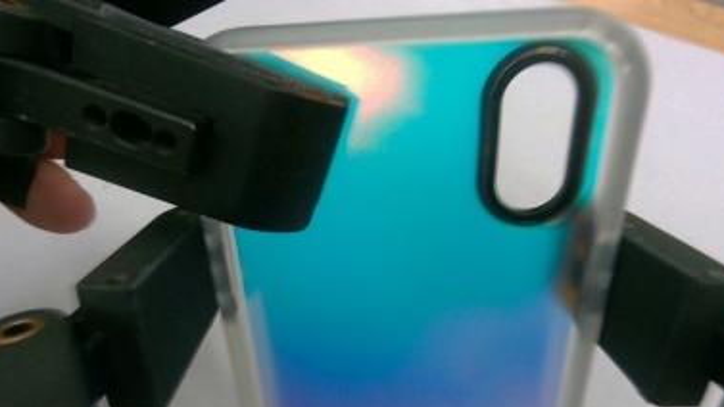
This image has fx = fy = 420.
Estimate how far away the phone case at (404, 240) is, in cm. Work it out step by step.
True size ≈ 7.7 cm
Endpoints: (229, 249), (619, 230)
Size in the image = √((619 - 229)² + (249 - 230)²) = 390 px
Depth = focal length × true size / size in the image = 420 × 7.7 / 390 = 8.3 cm
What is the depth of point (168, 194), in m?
0.07
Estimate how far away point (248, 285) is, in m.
0.09
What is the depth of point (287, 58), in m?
0.07
